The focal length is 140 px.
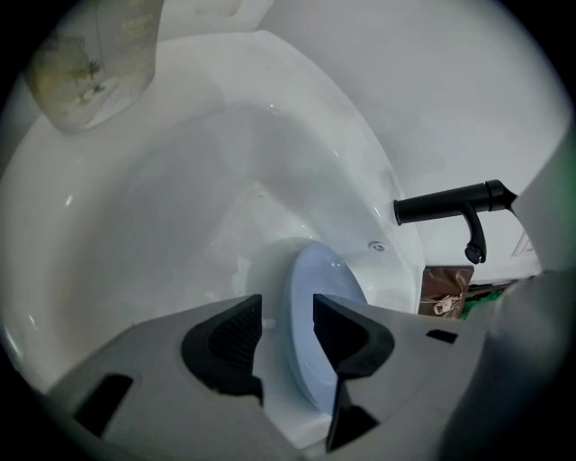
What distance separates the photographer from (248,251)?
0.594ft

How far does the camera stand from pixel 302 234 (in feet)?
0.742

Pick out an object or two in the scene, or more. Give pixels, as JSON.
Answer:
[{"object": "translucent plastic container", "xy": [94, 54]}]

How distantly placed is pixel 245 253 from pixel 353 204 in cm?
16.0

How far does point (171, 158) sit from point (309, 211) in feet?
0.626

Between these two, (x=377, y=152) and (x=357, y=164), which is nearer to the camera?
(x=357, y=164)

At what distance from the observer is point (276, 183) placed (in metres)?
0.182

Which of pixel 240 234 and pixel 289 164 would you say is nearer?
pixel 289 164

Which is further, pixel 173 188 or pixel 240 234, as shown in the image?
pixel 240 234

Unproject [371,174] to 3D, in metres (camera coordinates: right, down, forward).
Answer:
(0.114, -0.076, 0.163)

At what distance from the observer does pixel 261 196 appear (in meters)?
0.191

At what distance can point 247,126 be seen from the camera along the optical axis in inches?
4.49

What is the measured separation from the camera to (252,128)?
11.6 centimetres

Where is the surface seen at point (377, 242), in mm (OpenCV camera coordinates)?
(152, 23, 207)

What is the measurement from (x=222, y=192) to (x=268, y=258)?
112 mm

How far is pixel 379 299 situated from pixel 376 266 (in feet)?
0.510

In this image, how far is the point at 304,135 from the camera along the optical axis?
0.123m

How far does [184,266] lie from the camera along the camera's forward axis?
130mm
